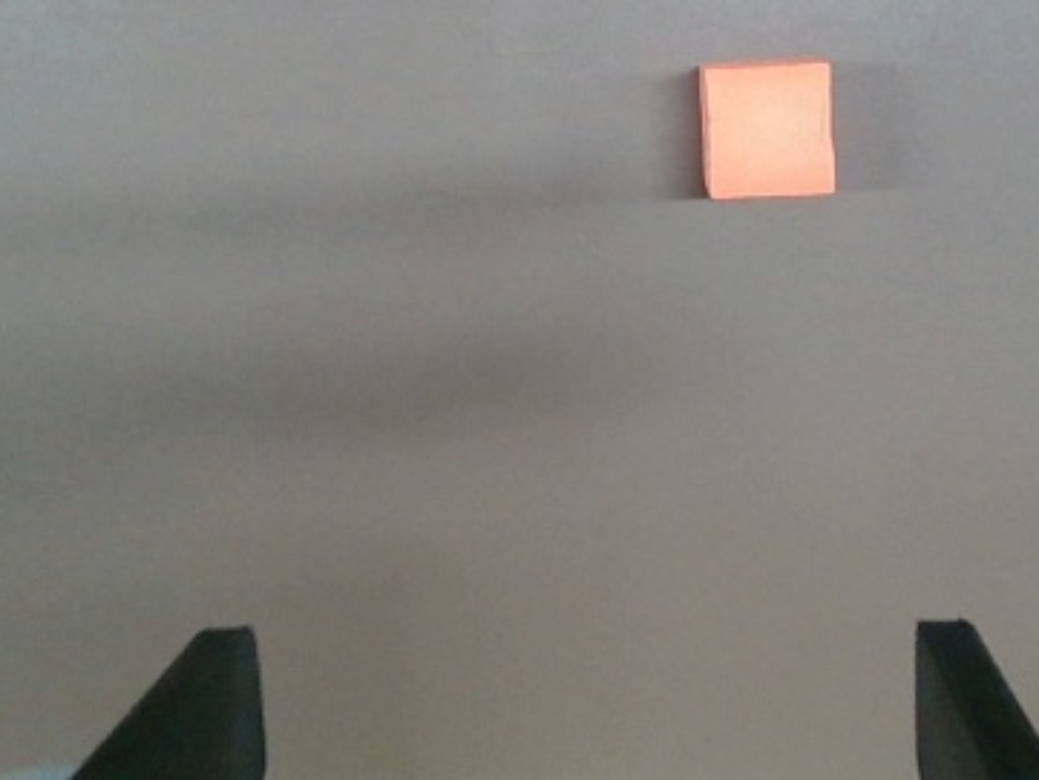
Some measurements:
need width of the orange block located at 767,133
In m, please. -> It's about 0.066 m across.
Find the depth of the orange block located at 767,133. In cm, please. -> Estimated at 55.4 cm.
